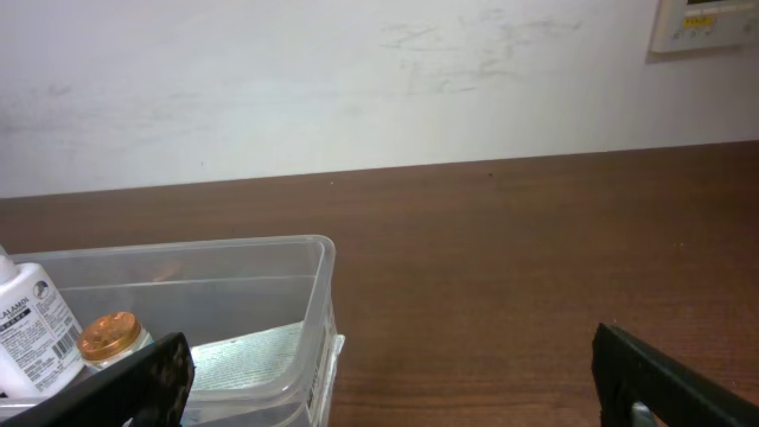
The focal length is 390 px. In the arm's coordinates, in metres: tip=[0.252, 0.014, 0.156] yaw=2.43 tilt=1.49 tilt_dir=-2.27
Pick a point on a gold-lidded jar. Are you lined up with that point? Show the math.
Gold-lidded jar: pixel (114, 336)
Spot straight below the gripper: below the image
Offset right in the image ≈ -0.204 m
Offset up in the image ≈ 0.128 m
Image right, in the arm's axes = (cos(yaw), sin(yaw)) = (cos(2.43), sin(2.43)) = (-0.757, 0.653)
Image up, in the arm's axes = (-sin(yaw), cos(yaw)) = (-0.653, -0.757)
Move = offset right * image right + offset up * image up = -0.204 * (-0.757, 0.653) + 0.128 * (-0.653, -0.757) = (0.071, -0.230) m
New position = tip + move = (0.252, 0.014) + (0.071, -0.230) = (0.323, -0.216) m
Distance to move = sqrt(0.071^2 + (-0.230)^2) = 0.241 m
Lined up (within 0.02 m)? 0.241 >= 0.02, so no
